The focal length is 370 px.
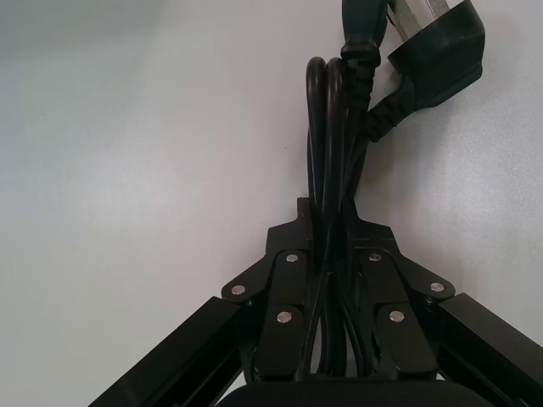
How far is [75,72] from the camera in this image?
0.197m

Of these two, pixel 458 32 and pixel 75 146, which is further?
pixel 75 146

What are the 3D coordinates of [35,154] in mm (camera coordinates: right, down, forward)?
(-124, -26, 205)

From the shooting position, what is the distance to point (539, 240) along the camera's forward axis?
14.9cm

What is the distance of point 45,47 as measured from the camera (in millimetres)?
200

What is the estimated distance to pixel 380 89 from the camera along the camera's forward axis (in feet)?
0.528

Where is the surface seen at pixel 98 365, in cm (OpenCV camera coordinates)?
(-9.2, 8.8, 20.5)

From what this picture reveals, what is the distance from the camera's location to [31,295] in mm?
212

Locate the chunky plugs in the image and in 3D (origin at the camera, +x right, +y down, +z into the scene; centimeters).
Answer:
[430,51], at (5.8, -5.6, 13.0)

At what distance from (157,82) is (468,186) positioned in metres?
0.154

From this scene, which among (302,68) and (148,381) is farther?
(302,68)

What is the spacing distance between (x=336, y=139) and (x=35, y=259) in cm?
17.7

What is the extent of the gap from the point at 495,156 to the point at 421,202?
0.037 m

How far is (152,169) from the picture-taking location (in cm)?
19.0

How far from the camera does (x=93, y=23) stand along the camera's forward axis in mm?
193

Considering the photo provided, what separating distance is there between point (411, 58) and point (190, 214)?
12.3 centimetres

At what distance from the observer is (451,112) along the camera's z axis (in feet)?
0.506
